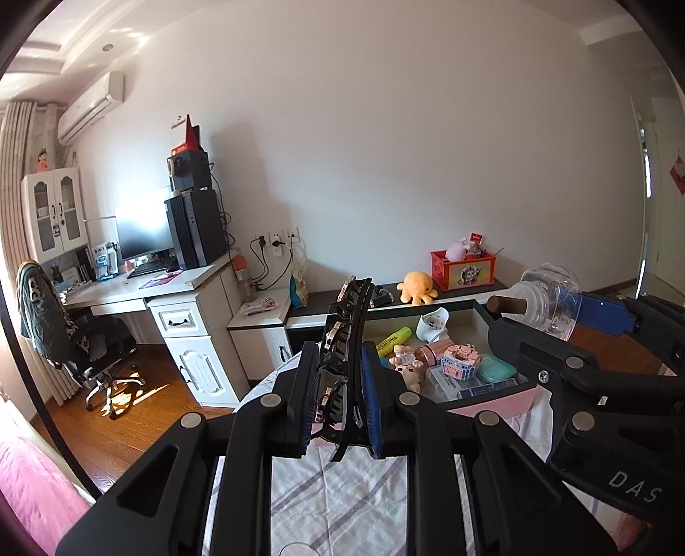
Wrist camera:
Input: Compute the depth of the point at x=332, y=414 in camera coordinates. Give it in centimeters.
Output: 10.2cm
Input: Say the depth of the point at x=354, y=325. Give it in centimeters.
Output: 12.3cm
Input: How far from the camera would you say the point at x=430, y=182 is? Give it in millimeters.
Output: 1325mm
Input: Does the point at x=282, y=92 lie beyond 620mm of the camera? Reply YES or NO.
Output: YES
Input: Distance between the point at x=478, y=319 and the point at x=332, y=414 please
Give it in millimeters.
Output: 413mm
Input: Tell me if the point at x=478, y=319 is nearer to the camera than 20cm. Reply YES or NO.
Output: NO
